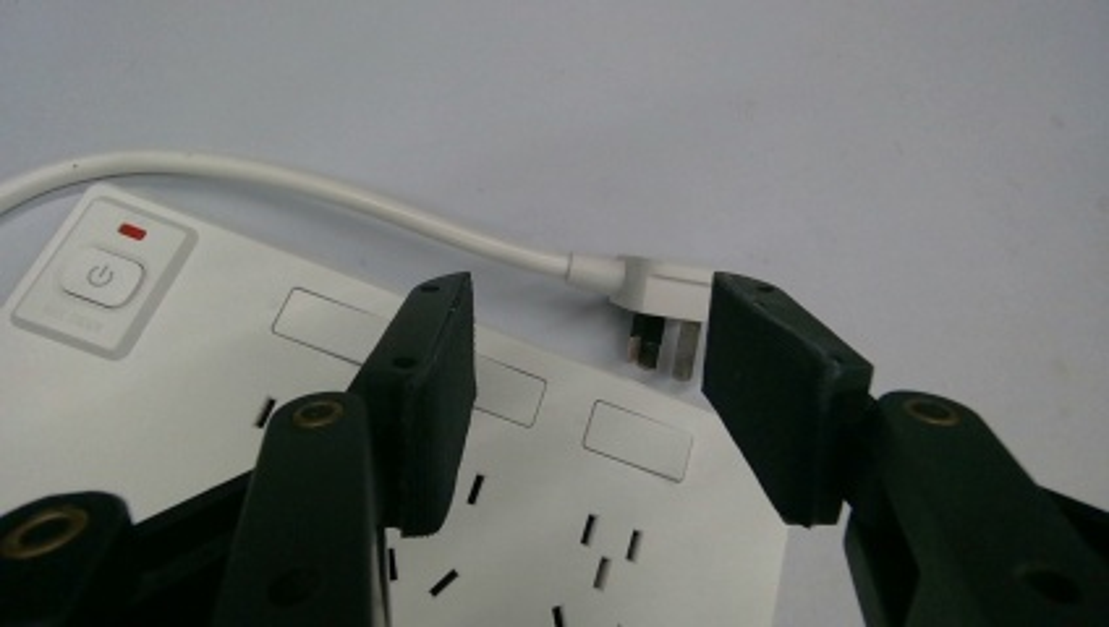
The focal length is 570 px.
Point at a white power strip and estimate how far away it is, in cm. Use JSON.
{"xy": [179, 325], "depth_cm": 14.5}
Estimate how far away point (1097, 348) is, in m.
0.223
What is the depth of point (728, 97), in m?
0.228
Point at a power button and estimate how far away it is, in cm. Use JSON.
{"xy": [103, 278], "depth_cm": 14.3}
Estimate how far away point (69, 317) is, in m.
0.139
